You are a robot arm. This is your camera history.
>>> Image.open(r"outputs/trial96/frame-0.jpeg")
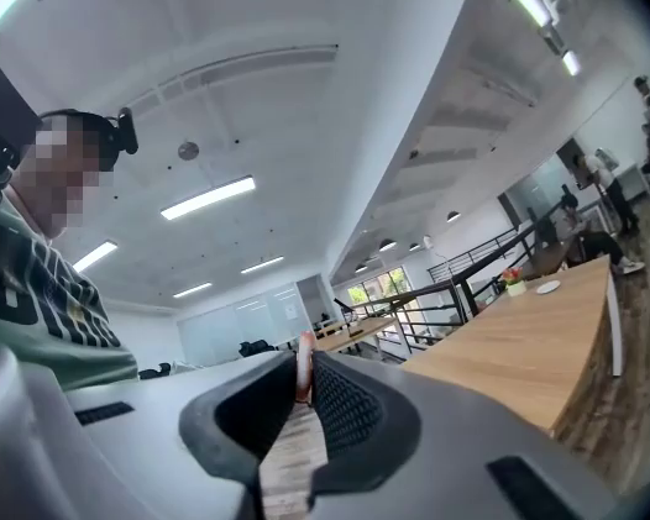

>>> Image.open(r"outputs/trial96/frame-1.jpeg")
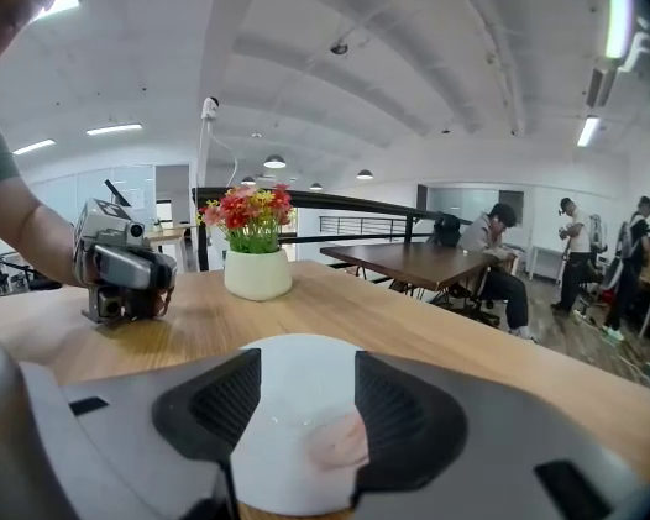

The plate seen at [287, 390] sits 0.13 meters from the camera.
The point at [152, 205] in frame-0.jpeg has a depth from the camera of 2.41 meters.
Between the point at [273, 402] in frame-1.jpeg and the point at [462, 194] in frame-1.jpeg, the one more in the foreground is the point at [273, 402] in frame-1.jpeg.
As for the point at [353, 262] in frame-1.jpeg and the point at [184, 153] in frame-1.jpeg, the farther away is the point at [184, 153] in frame-1.jpeg.
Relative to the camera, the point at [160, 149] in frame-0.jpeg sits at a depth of 1.71 meters.
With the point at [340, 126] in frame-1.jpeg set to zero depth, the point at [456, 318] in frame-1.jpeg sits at -4.45 meters.
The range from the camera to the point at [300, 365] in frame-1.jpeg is 0.16 meters.
